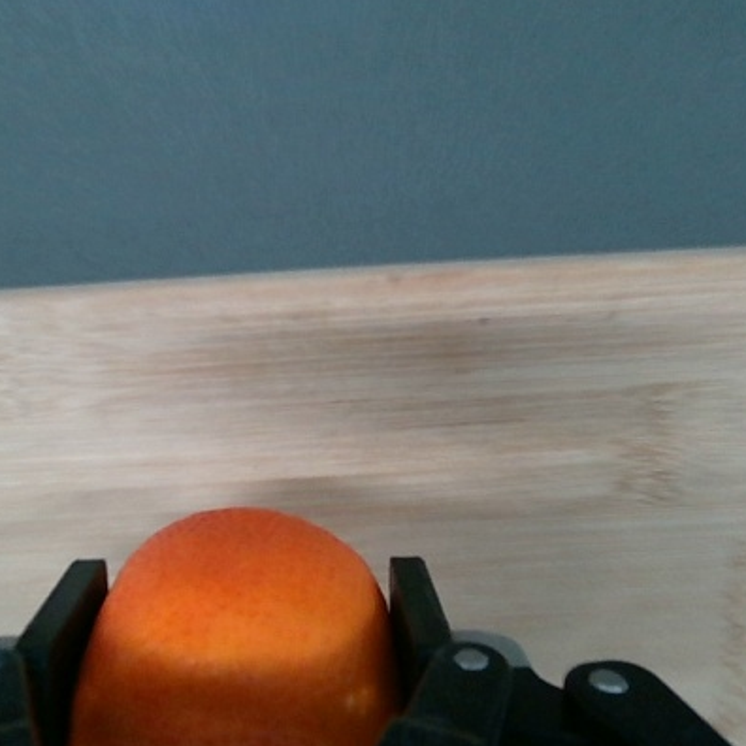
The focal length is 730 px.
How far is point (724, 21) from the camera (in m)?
0.196
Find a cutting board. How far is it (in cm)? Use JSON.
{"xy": [605, 441], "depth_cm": 20.8}
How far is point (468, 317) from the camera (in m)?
0.201
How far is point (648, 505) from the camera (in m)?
0.212
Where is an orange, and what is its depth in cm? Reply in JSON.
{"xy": [238, 669], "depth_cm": 12.4}
